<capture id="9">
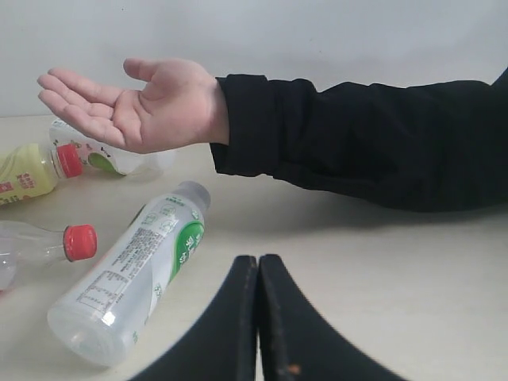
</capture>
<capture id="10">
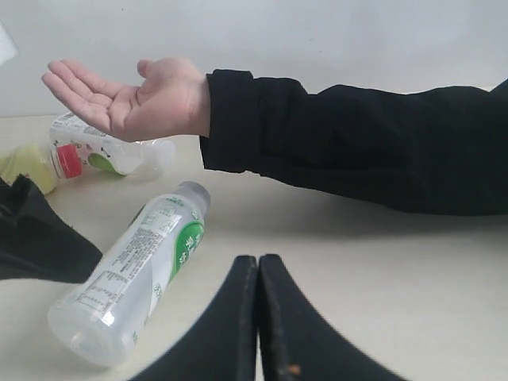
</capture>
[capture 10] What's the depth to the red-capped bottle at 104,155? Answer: 18.0 inches.
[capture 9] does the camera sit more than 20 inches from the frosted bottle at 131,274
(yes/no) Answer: No.
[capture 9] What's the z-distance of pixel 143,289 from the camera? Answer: 11.0 inches.
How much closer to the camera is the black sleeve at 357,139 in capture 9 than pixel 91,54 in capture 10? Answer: 11.5 inches.
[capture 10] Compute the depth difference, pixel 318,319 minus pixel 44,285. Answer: -10.8 inches.
